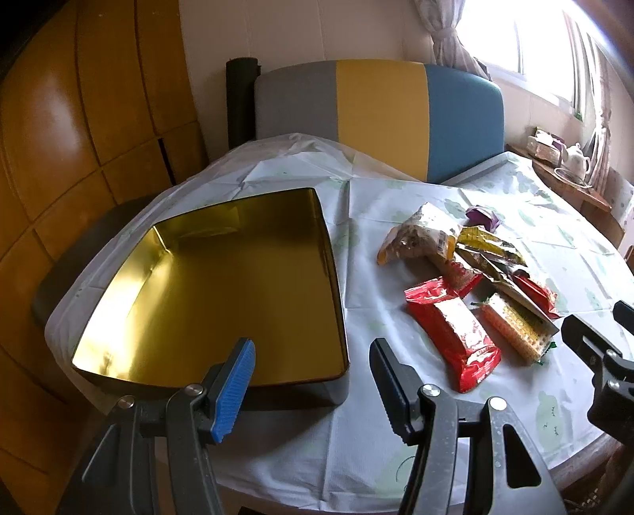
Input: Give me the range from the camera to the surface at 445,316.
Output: 19.6 cm
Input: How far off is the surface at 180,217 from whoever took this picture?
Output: 34.1 cm
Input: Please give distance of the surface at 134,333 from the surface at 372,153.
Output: 96.7 cm
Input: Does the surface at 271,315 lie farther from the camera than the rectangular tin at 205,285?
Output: No
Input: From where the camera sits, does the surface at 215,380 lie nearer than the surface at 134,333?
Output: Yes
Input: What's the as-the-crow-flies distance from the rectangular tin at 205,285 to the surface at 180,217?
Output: 14.2 cm
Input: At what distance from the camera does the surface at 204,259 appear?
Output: 32.0 cm
